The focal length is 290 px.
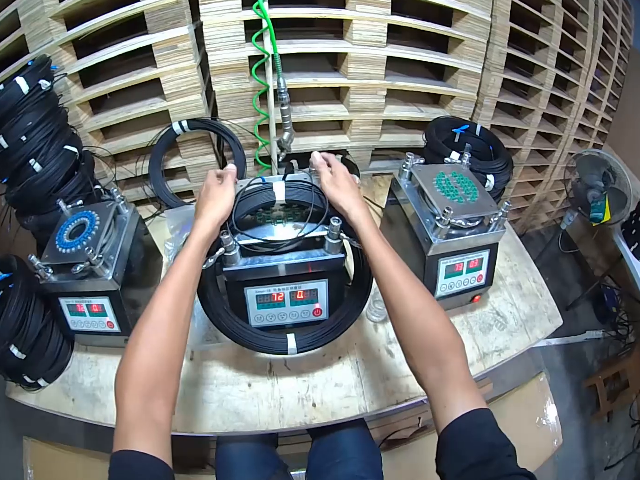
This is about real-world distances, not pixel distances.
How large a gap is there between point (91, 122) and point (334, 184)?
35.05 inches

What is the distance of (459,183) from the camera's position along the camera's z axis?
57.4cm

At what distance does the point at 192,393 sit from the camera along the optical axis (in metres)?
0.507

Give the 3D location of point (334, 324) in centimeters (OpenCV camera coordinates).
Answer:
(2.9, 15.5, 50.9)

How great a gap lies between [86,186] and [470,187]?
102.3 centimetres

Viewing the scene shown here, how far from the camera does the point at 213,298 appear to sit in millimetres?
449

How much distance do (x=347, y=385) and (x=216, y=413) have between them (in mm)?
284

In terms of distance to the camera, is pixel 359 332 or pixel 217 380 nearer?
pixel 217 380

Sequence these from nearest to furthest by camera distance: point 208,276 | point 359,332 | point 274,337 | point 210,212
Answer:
point 210,212, point 208,276, point 274,337, point 359,332

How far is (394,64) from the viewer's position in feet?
2.896

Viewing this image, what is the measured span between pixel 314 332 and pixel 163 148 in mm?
741

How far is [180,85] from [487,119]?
1.209 meters

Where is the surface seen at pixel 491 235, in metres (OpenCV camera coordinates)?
(0.389, -0.008, 0.557)

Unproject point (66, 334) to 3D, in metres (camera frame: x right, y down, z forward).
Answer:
(-0.613, 0.249, 0.465)

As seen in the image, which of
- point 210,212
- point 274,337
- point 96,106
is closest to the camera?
point 210,212

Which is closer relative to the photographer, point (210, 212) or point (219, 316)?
point (210, 212)

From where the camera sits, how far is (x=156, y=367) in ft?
0.797

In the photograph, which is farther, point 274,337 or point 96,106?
point 96,106

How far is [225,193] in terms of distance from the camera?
0.418 meters

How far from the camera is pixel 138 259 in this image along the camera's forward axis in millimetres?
619

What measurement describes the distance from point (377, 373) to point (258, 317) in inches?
11.56

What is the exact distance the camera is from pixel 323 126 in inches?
41.30

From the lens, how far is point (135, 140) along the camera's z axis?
30.76 inches
